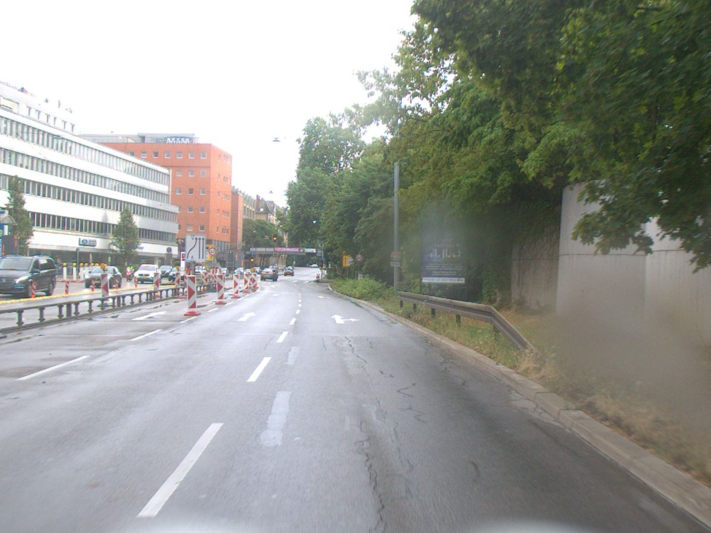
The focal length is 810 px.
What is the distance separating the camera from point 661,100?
825 centimetres

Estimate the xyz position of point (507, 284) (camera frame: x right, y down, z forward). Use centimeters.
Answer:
(444, 49, 2356)

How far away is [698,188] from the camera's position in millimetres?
9525

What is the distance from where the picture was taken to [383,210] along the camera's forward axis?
51599 millimetres

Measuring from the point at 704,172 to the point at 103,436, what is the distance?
23.6 ft

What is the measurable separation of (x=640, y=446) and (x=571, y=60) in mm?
6261

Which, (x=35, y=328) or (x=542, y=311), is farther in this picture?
(x=542, y=311)

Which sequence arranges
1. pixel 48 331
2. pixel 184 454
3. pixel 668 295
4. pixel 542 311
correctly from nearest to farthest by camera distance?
pixel 184 454
pixel 668 295
pixel 48 331
pixel 542 311

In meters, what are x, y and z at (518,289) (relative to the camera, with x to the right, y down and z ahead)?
(4.54, 0.61, 22.40)

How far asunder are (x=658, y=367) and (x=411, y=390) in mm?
3539

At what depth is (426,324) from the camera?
2219cm

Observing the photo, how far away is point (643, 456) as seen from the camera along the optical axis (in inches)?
252

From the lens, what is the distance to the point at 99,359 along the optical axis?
13.6 m

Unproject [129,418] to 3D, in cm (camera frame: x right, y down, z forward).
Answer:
(-229, 146, 826)

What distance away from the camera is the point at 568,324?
53.4 ft

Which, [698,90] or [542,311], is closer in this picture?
[698,90]

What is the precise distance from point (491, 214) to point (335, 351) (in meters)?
8.98

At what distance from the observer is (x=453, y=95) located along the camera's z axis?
19646mm

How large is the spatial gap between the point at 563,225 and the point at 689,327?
642 centimetres

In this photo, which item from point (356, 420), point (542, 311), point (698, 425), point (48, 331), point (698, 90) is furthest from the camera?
point (542, 311)

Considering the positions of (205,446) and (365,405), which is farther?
(365,405)

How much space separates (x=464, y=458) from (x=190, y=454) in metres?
2.27

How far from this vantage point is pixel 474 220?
2386cm
